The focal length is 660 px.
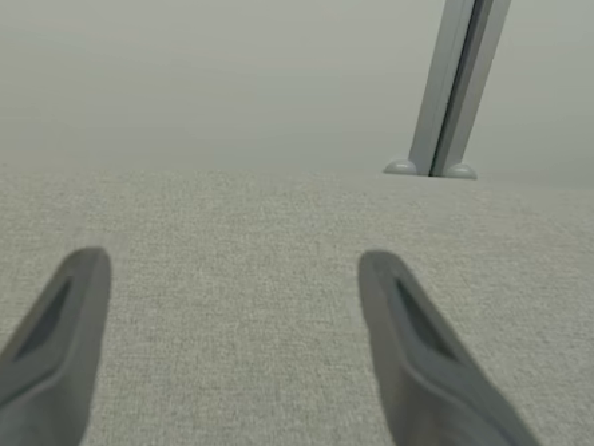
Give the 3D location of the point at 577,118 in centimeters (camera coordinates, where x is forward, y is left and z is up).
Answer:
(75.5, -31.2, 11.6)

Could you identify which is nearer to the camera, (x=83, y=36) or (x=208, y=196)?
(x=208, y=196)

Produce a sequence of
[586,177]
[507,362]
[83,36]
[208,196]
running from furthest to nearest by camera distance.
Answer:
[586,177], [83,36], [208,196], [507,362]

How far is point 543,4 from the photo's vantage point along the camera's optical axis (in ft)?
2.254

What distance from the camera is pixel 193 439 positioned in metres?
0.232

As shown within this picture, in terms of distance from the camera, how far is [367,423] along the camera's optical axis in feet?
0.812

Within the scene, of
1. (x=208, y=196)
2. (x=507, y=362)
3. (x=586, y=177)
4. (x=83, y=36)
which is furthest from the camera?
(x=586, y=177)

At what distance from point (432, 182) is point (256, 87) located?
319 millimetres

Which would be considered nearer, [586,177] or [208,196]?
[208,196]

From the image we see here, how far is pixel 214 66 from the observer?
692 mm

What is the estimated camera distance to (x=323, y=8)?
0.671 meters

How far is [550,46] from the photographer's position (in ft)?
2.330

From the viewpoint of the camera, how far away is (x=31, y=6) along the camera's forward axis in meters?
0.646

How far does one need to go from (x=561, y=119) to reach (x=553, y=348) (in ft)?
1.716

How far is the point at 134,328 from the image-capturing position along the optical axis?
27.6 cm

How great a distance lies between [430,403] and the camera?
7.6 centimetres

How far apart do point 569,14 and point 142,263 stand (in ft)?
1.861

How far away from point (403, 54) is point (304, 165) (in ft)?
0.528

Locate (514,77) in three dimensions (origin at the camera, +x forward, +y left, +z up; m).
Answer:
(0.726, -0.233, 0.157)

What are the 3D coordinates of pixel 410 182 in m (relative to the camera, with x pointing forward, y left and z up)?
(0.440, -0.074, 0.026)

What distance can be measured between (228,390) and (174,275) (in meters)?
0.079

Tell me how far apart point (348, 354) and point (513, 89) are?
21.37 inches

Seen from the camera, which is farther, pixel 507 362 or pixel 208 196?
pixel 208 196
